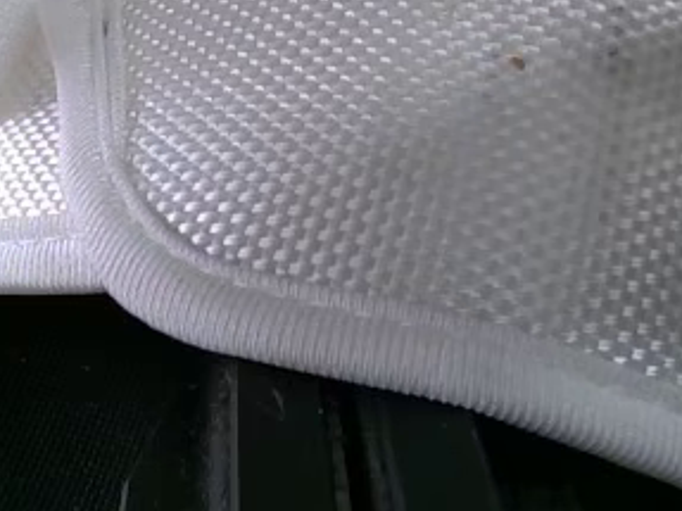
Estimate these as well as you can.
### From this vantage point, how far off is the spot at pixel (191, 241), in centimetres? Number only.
7.2

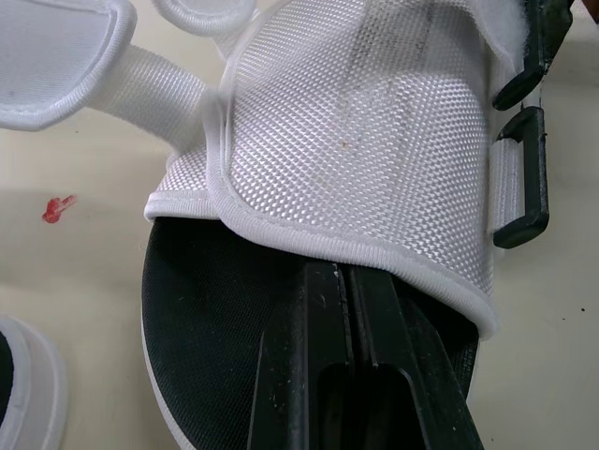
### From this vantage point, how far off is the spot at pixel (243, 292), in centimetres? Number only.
9.5

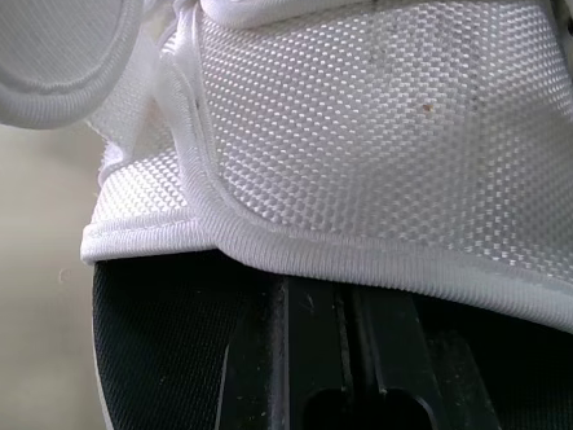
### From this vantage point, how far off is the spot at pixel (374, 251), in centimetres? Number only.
7.0

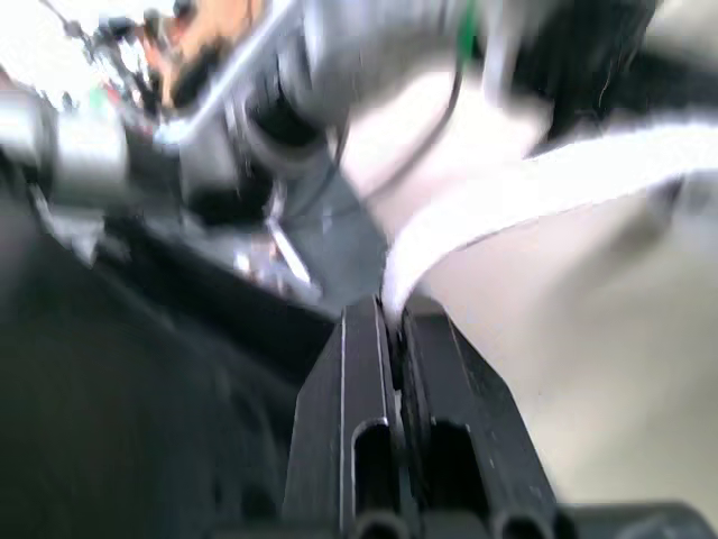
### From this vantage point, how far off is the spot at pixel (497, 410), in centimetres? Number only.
6.3

